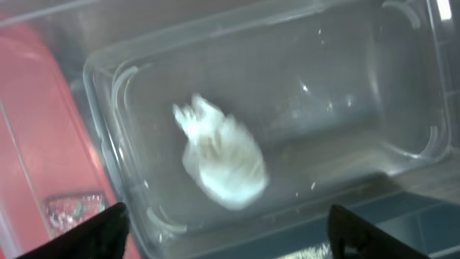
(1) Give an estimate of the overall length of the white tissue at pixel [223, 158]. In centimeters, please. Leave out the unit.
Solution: 10
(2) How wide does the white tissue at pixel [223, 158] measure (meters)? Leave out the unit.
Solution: 0.06
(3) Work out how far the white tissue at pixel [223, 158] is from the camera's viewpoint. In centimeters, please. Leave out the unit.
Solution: 20
